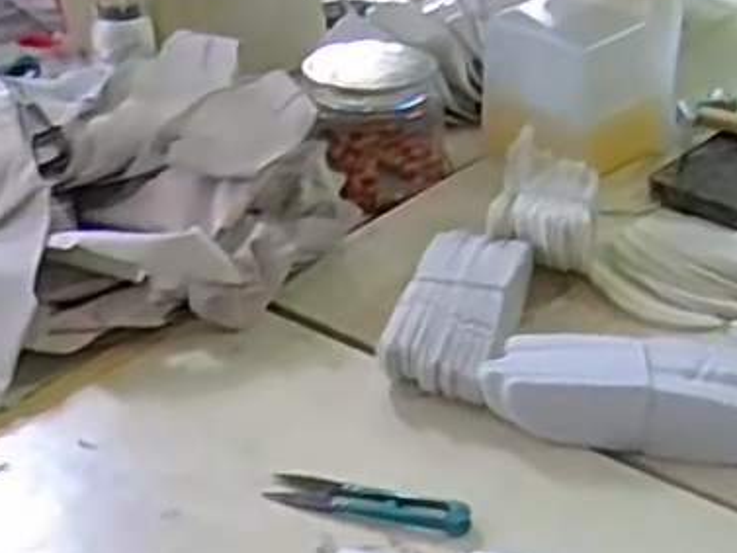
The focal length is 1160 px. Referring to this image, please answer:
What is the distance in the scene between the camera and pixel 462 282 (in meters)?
0.675

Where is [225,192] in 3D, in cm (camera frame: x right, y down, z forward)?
(-8.4, -5.0, 70.2)

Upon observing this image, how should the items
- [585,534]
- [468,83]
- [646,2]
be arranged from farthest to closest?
[468,83]
[646,2]
[585,534]

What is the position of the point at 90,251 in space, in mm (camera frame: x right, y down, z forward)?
(-154, -14, 667)

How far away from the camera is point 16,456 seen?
59.8 cm

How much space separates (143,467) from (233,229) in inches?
6.49

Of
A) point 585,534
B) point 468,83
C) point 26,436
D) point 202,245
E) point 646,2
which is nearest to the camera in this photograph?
point 585,534

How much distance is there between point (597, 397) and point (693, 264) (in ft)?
0.602

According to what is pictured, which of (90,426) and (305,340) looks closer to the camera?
(90,426)

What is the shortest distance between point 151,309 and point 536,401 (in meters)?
0.233

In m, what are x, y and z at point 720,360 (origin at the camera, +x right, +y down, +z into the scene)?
(0.191, 0.046, 0.614)

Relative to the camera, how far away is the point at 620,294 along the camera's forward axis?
0.734 metres

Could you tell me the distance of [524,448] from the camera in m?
0.596

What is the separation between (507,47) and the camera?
0.844 meters

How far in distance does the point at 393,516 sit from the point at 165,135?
284mm

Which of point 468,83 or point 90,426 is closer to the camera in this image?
point 90,426

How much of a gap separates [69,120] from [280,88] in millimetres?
130

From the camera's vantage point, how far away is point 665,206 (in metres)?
0.835

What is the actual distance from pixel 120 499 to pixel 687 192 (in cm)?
46.7

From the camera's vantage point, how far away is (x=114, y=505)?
567 millimetres

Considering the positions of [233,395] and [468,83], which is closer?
[233,395]

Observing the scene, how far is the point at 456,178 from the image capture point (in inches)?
35.04

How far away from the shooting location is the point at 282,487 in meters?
0.579
